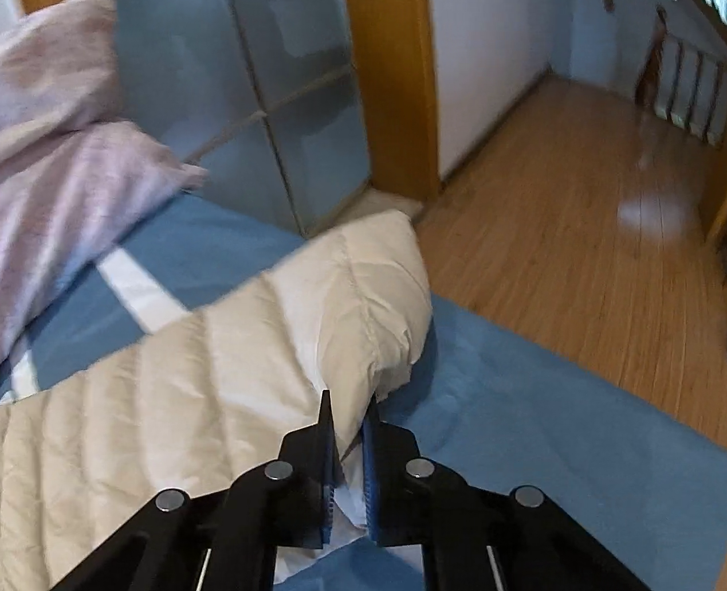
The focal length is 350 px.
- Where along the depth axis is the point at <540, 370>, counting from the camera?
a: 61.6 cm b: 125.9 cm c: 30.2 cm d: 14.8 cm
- d
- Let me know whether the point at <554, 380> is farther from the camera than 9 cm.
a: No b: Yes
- b
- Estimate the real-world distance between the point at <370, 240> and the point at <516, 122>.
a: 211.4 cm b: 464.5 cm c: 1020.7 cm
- a
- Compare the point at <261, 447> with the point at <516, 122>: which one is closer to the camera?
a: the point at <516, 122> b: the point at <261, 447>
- b
